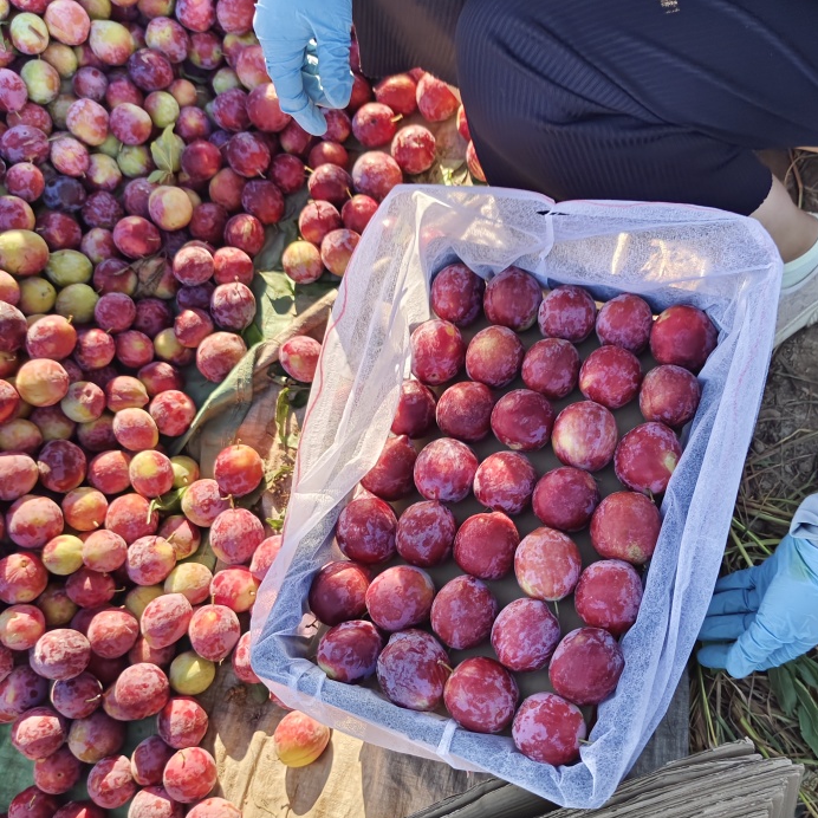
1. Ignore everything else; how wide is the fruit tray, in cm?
about 31.9 centimetres
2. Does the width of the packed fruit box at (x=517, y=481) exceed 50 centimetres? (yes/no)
no
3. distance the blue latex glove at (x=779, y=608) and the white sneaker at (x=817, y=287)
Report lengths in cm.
about 29.4 centimetres
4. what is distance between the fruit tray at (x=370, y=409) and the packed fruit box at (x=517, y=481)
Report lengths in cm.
about 13.7 centimetres
